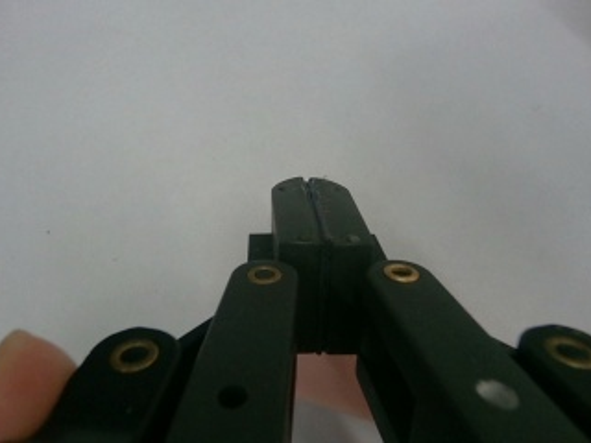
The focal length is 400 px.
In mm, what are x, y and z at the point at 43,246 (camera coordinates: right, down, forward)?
(-86, 9, 132)

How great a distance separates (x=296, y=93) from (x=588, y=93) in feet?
0.37

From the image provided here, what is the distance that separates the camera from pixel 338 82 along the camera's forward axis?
0.532 ft

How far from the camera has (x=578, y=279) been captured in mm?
129

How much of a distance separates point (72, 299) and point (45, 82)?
0.319 feet

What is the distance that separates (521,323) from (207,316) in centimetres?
9.5

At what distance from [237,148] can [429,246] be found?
76 millimetres

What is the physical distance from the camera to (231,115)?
0.509 feet

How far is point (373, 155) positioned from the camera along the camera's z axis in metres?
0.15

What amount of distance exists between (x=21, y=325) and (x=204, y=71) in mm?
115

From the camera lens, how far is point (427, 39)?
172 mm

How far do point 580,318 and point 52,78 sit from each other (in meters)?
0.21

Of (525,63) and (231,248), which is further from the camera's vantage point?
(525,63)

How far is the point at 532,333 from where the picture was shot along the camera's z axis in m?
0.07

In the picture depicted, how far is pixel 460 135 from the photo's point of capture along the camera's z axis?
15.2 cm

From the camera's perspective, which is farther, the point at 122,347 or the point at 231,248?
the point at 231,248

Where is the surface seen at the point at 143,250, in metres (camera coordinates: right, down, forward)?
(-0.051, 0.010, 0.132)

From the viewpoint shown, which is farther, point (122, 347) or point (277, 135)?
point (277, 135)

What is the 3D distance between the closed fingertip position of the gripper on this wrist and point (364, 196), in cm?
3.9

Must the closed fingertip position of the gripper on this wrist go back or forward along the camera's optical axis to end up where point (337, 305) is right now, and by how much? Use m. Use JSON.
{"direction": "back", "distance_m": 0.027}

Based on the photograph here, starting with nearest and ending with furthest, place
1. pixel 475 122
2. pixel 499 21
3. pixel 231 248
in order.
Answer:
1. pixel 231 248
2. pixel 475 122
3. pixel 499 21

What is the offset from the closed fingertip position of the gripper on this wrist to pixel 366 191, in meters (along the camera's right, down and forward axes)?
(0.021, -0.019, 0.029)

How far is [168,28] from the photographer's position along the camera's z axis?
0.17 m

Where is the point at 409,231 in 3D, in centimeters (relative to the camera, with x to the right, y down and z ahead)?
(3.8, 0.3, 13.5)

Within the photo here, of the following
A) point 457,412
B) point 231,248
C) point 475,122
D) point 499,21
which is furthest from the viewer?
point 499,21

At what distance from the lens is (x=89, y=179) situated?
0.14 m

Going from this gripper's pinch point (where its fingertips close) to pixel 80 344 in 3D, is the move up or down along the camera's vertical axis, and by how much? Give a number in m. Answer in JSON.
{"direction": "down", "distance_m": 0.029}
